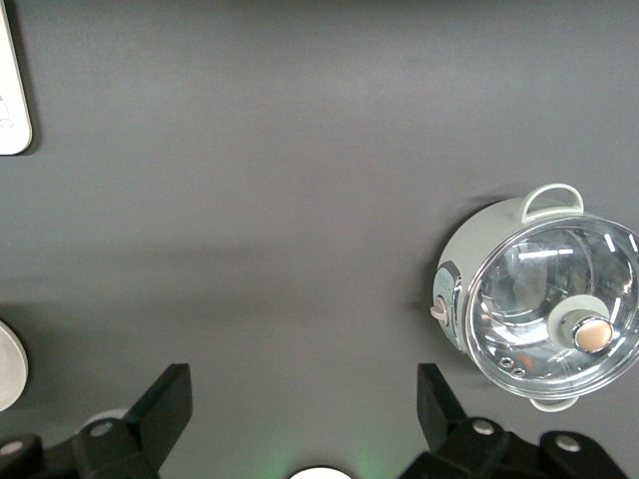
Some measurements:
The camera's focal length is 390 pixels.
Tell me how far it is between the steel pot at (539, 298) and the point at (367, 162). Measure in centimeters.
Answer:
32.5 centimeters.
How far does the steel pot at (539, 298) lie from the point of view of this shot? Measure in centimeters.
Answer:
56.7 centimeters.
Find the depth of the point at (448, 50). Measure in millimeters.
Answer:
507 millimeters.
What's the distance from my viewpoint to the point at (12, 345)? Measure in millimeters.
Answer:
597 millimeters.
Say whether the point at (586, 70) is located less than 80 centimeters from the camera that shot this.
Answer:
Yes.
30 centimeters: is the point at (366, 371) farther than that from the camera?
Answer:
Yes.
